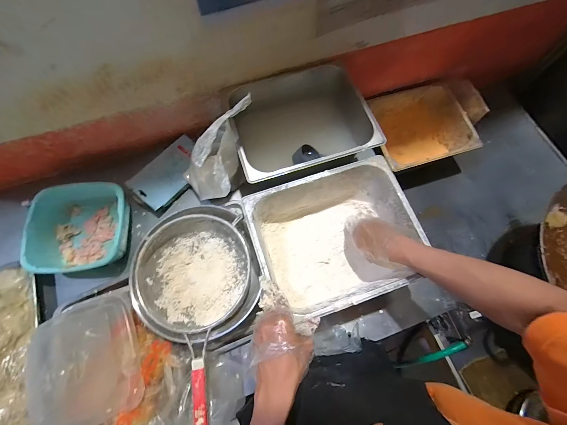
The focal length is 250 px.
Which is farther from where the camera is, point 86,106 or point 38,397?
point 86,106

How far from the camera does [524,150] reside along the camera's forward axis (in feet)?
3.10

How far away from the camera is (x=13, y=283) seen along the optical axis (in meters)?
0.54

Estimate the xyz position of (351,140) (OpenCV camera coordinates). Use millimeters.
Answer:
(192, -202, 706)

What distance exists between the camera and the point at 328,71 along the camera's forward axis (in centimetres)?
64.0

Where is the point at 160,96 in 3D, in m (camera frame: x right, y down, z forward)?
(-0.283, -0.267, 0.579)

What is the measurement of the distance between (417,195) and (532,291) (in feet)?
2.05

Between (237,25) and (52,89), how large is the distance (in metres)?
0.37

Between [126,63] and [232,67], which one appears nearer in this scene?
[126,63]

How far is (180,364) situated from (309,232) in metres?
0.40

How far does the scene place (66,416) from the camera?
17.40 inches

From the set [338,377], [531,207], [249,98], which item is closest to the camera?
[338,377]

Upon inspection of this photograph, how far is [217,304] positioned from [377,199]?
435 millimetres

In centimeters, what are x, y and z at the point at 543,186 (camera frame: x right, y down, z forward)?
(94.7, -9.5, 91.3)

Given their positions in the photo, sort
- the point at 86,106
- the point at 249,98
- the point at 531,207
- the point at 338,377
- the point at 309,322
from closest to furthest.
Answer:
the point at 338,377 < the point at 309,322 < the point at 249,98 < the point at 86,106 < the point at 531,207

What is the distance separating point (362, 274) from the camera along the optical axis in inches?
23.08

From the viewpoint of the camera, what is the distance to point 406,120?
0.90m

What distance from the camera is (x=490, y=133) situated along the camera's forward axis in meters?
0.98

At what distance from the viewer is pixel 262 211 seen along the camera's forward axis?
1.821ft

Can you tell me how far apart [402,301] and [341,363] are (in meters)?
0.26

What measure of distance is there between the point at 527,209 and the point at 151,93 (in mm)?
1255

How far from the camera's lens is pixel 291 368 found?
35.4 cm
